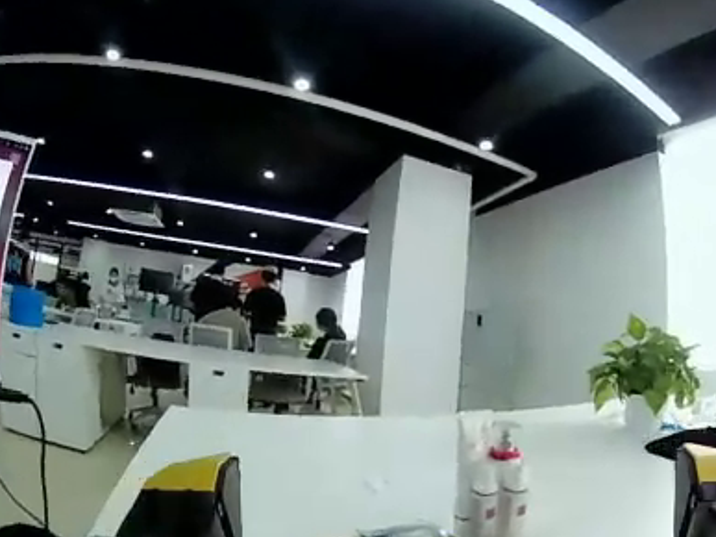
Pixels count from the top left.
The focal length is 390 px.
In this image, which is closer: the point at column 565, row 313 or the point at column 672, row 404?
=> It looks like the point at column 672, row 404 is nearer.
For this image, determine the depth of the point at column 509, row 393. (Unit: meters) A rough figure will do.
=> 3.3 m or so.
Out of the point at column 228, row 530 and the point at column 333, row 324, which is closer in?
=> the point at column 228, row 530
Tell me the distance from the viewpoint to the point at column 539, row 236. (Unit: meters) A rough figure will do.
=> About 3.3 m from the camera.
For this image, determine the depth of the point at column 165, row 149. (Unit: meters) A rough figure will do.
=> Roughly 4.0 m from the viewpoint.
Q: distance between the point at column 165, row 149 and the point at column 333, row 324 (meters)? A rough figure will do.
=> Just about 2.8 m.
